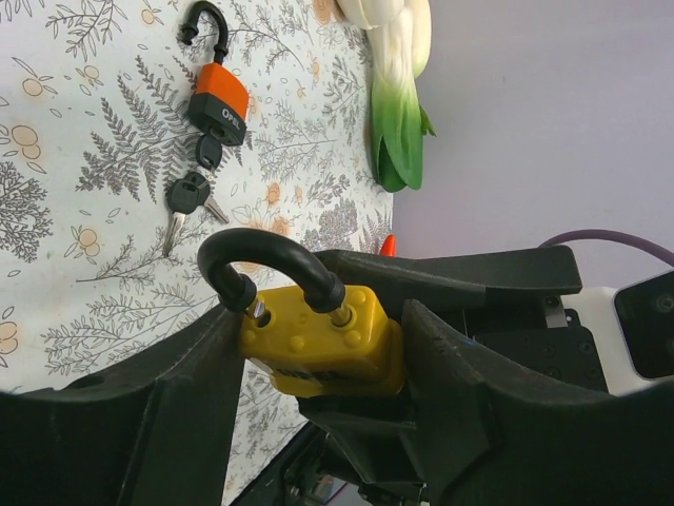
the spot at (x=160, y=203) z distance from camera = 275 millimeters.
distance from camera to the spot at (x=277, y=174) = 388 millimeters.
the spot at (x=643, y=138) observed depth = 545 millimeters.
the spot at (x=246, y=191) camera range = 353 millimeters.
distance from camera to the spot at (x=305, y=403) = 131 millimeters.
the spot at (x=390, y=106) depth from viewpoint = 533 millimeters.
